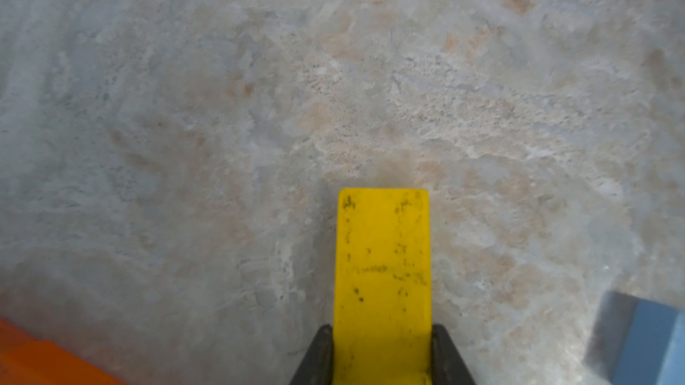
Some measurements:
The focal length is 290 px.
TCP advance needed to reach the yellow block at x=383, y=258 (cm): 0.7
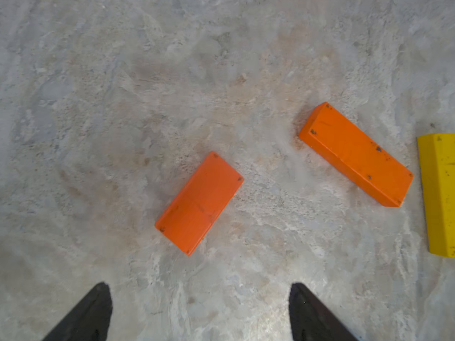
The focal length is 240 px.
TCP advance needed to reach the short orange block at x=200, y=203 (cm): 6.8
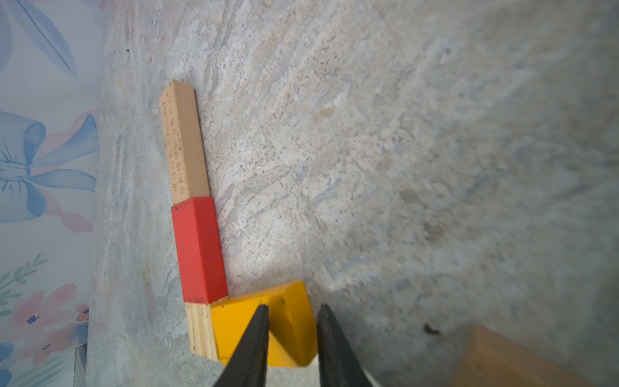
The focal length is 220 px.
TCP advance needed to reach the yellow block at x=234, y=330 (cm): 0.8
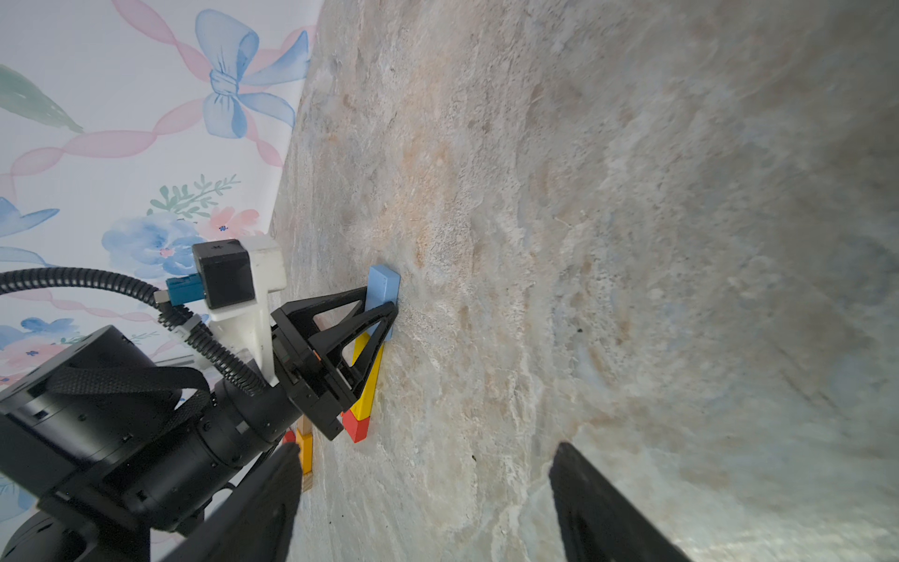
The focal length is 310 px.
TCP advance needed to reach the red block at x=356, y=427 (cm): 17.3
